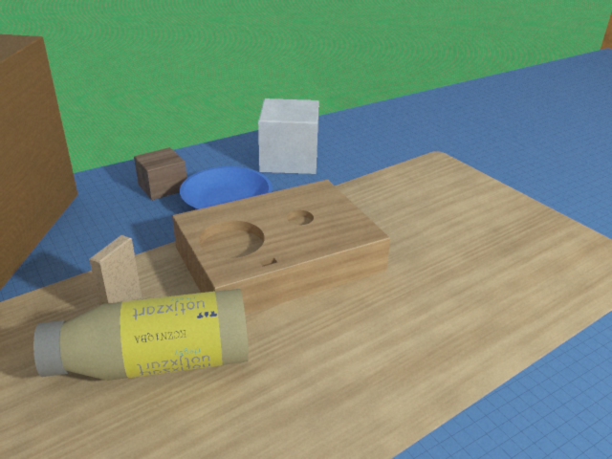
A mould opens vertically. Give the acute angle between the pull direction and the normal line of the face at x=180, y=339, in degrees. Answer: Approx. 58 deg
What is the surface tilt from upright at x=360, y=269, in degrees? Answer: Approx. 0 deg
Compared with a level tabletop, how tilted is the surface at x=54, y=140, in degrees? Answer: Approx. 90 deg
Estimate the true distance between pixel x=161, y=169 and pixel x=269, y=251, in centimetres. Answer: Approx. 15.5 cm
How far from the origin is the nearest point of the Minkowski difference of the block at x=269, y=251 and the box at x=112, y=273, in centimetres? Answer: Approx. 3.8 cm
